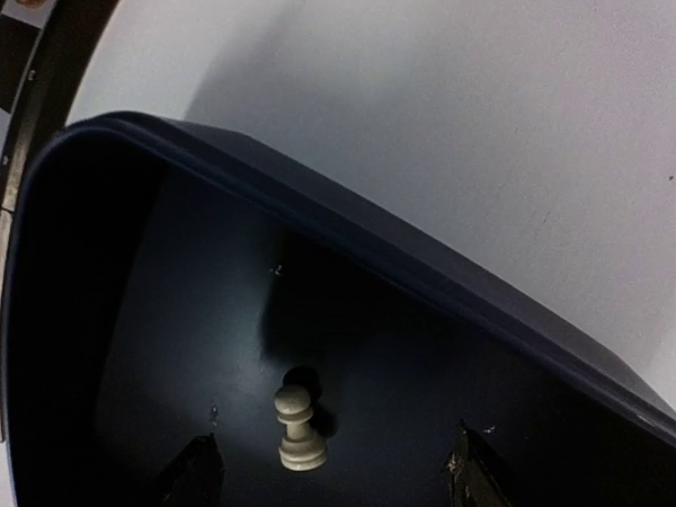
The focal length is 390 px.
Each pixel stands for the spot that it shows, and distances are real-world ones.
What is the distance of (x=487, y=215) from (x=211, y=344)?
0.095 metres

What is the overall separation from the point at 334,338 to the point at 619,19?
139 millimetres

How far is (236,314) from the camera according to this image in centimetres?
11.7

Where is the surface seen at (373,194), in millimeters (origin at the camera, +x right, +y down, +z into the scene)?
(10, -16, 107)

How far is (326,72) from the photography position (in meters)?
0.100

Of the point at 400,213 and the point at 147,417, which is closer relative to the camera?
the point at 400,213

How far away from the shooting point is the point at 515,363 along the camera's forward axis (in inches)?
4.45

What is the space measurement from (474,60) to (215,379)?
0.129 m

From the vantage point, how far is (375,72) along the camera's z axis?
0.324 feet

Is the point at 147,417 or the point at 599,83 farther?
the point at 147,417

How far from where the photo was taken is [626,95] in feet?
0.299

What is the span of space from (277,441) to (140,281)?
74 millimetres

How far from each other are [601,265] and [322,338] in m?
0.092

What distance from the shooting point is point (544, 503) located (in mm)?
126

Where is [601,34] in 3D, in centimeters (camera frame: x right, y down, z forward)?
(8.2, -6.8, 8.8)

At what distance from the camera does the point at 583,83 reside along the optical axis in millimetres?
93

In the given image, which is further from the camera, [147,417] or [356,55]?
[147,417]

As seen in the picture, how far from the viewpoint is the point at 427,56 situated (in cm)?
9.6

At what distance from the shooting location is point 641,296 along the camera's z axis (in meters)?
0.105

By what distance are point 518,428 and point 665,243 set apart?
0.083 metres

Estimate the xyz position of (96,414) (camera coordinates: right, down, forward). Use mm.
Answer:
(-104, 69, 135)
